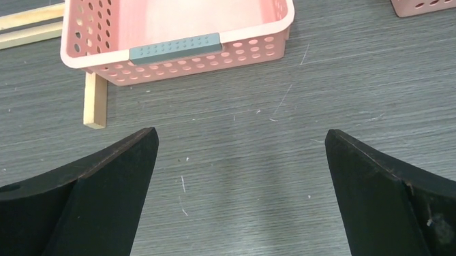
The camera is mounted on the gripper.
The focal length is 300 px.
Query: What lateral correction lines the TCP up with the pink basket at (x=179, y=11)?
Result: 3.0 inches to the left.
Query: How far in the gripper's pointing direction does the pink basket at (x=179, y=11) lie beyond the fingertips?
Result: Around 9.1 inches to go.
